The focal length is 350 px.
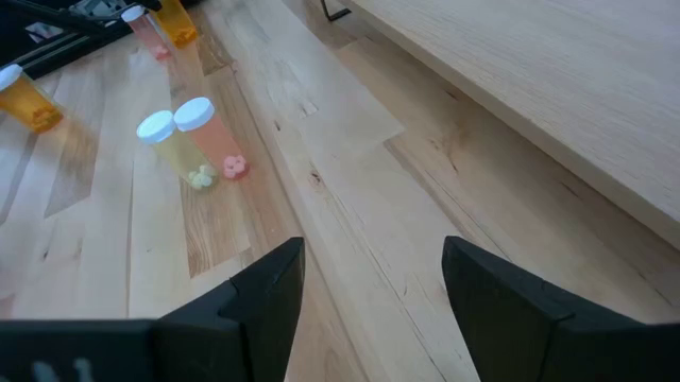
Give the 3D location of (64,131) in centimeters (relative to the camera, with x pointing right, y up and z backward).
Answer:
(-34.3, 7.4, -41.7)

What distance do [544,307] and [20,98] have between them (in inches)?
22.01

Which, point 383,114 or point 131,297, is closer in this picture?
point 131,297

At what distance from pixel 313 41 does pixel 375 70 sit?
107 mm

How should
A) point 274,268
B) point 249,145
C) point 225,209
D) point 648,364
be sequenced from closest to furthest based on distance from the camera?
point 648,364, point 274,268, point 225,209, point 249,145

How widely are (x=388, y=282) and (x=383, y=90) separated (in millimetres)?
170

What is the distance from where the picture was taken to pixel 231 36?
1.477 feet

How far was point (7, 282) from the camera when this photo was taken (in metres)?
0.270

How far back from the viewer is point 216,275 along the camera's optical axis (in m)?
0.218

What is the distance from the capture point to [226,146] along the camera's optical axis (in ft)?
0.802

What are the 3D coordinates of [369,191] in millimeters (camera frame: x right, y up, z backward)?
(16, 0, -225)

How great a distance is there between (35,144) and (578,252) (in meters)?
0.556

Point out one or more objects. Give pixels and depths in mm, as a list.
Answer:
- shelf board [553,86]: 173 mm

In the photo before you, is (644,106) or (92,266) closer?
(644,106)

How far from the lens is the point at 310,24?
404 mm

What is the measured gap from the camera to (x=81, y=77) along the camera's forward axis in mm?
519

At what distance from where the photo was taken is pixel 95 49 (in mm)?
584

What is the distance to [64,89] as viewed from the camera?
1.661 feet
